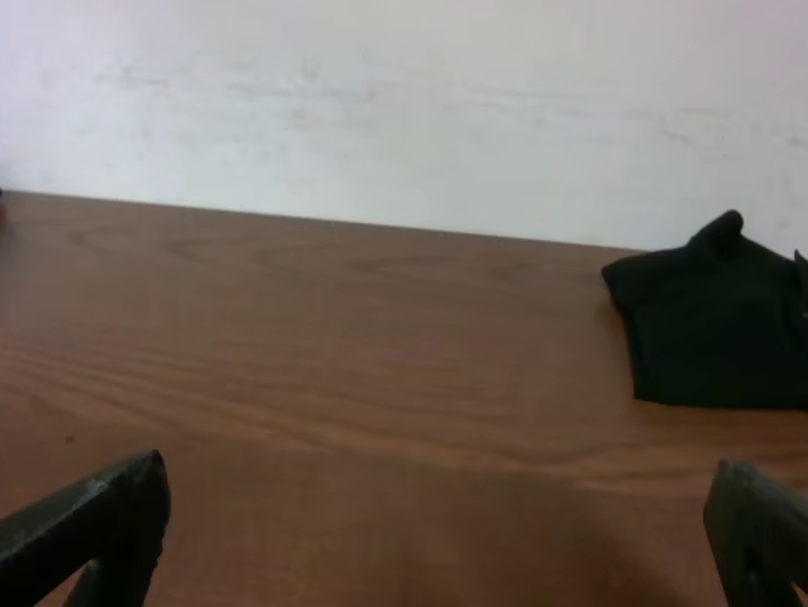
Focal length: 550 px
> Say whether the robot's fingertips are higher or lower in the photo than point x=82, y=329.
lower
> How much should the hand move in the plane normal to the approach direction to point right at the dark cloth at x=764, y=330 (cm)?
right: 24.1 cm / down: 11.7 cm
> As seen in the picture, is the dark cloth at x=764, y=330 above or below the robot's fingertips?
above
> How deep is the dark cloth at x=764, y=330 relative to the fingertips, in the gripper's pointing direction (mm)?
289 mm
